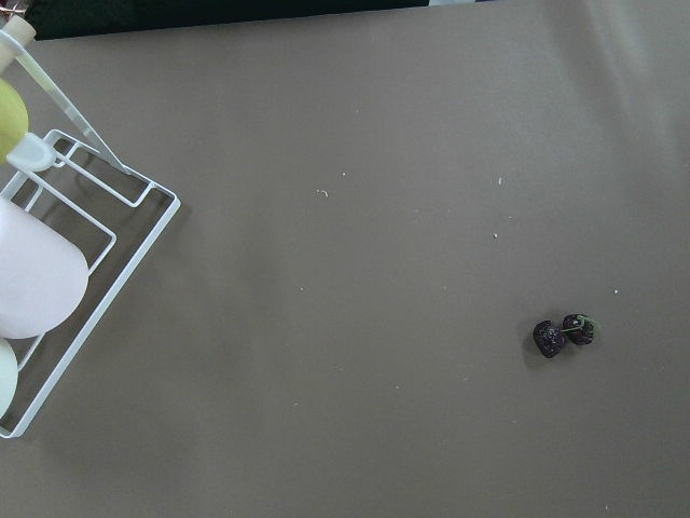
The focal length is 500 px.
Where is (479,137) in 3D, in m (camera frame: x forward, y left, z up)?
(0.484, -0.129, 0.120)

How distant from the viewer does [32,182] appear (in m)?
0.443

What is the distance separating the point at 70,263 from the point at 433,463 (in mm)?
306

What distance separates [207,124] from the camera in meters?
0.470

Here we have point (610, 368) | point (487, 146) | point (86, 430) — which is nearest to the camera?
point (86, 430)

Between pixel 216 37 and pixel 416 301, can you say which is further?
pixel 216 37

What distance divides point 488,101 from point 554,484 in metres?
0.350

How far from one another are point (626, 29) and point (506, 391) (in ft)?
1.333

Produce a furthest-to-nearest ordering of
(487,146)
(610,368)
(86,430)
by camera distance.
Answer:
(487,146) > (610,368) > (86,430)

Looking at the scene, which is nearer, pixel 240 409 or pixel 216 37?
pixel 240 409

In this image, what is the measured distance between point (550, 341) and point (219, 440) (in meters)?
0.281

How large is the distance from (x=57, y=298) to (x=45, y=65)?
0.285 m

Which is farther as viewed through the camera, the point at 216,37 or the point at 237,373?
the point at 216,37

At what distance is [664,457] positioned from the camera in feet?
1.360

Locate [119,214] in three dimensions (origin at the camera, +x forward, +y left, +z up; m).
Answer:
(0.441, 0.199, 0.042)

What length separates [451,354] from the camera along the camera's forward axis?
426 millimetres

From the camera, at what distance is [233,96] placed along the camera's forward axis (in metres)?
0.480

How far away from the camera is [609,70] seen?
51.5 cm

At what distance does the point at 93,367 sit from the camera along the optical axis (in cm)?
40.5

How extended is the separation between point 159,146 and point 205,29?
13.4cm

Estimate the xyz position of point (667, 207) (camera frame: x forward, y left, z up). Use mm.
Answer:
(476, -307, 52)

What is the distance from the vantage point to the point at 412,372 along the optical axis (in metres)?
0.420

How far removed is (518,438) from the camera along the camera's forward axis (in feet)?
1.349
